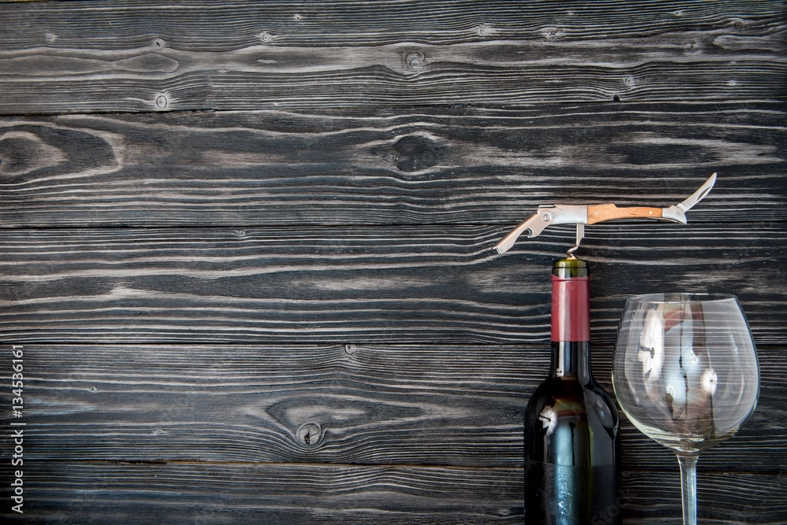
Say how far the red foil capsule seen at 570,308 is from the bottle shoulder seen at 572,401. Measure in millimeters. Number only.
73

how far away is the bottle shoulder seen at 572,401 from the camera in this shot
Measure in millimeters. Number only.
475

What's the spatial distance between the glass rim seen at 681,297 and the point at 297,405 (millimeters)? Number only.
342

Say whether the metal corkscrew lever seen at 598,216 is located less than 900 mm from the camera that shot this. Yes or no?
Yes

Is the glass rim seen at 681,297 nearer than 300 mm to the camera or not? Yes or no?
No

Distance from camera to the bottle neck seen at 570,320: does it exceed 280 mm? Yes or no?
Yes

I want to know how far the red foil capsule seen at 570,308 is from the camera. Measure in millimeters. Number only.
469

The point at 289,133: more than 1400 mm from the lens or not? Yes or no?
No

